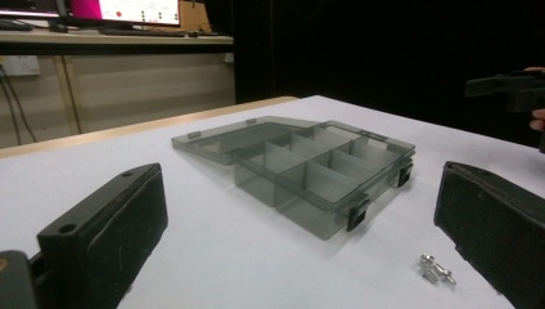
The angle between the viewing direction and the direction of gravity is 65 degrees.
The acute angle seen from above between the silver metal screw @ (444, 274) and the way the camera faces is 35 degrees.
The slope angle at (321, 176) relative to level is 88 degrees.
